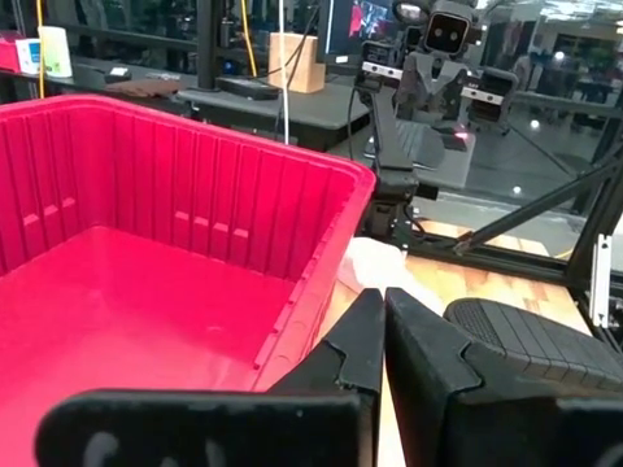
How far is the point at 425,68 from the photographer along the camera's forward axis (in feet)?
1.581

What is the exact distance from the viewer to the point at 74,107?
584mm

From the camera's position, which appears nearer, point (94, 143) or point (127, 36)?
point (94, 143)

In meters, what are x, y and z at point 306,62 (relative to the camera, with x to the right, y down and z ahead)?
(-0.013, -0.519, 1.281)

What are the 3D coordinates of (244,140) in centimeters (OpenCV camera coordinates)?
(-9.0, -12.6, 57.7)

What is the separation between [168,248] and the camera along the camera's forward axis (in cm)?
66.5

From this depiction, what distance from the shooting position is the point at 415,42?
1.688ft

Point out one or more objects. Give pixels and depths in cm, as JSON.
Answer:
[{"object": "bin", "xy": [109, 260], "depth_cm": 61.9}, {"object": "black slide", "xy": [537, 344], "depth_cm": 47.2}]

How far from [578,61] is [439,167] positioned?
3.024m

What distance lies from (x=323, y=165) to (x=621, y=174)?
0.480 m

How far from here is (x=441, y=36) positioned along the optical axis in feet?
1.621

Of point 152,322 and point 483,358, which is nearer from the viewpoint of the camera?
point 483,358

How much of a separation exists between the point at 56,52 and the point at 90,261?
1911mm

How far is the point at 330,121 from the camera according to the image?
106.7 cm

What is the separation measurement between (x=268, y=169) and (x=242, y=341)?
9.08 inches

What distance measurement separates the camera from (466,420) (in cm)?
5.4

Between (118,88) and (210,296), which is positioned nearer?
(210,296)

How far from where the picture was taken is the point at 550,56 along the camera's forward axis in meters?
3.219
